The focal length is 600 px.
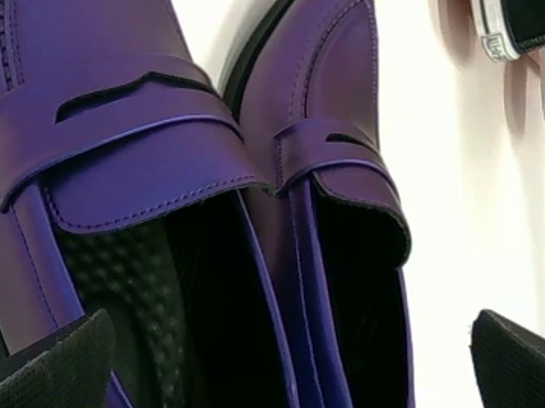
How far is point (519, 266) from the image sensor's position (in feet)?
1.882

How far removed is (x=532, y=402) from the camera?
0.363 ft

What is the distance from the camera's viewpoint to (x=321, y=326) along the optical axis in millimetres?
232

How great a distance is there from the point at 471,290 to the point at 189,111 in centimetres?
37.2

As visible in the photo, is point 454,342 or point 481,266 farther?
point 481,266

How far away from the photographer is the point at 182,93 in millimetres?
206

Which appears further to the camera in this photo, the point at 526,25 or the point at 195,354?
the point at 526,25

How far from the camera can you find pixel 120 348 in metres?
0.227

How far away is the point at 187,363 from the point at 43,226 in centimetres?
9.1

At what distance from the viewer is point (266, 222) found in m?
0.275

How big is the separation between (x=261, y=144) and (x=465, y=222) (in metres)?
0.276

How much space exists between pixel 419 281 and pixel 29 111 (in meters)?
0.327

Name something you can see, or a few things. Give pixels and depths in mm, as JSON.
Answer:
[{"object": "loafers", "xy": [107, 149], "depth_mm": 192}]

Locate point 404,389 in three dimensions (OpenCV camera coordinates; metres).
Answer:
(0.061, 0.085, 0.264)

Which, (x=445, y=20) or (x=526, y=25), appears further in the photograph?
(x=445, y=20)

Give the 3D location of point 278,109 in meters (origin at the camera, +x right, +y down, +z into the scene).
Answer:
(0.003, -0.046, 0.299)

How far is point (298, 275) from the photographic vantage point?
0.246m

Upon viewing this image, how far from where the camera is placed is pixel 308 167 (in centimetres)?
26.4
